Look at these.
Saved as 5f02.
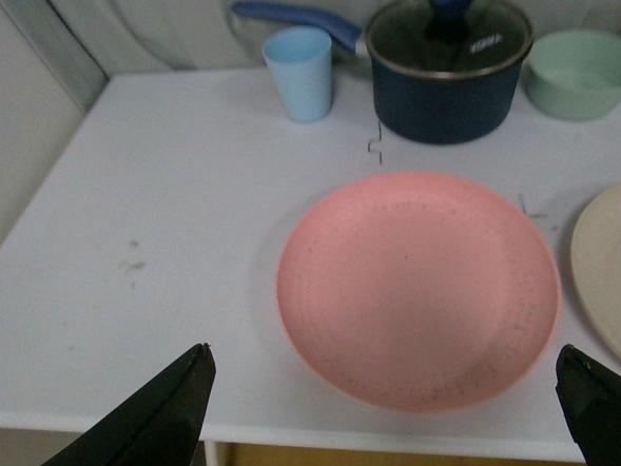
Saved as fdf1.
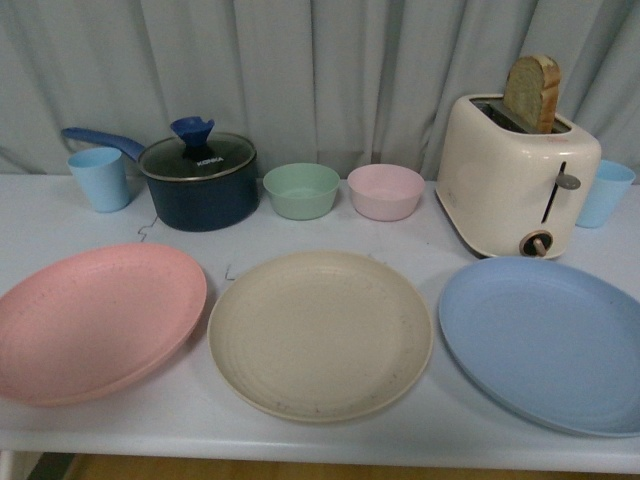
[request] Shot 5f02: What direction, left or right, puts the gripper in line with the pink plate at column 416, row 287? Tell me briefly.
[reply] Right, I think.
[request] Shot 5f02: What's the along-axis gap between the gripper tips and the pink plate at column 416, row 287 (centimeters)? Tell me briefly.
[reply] Estimated 22.8 centimeters.
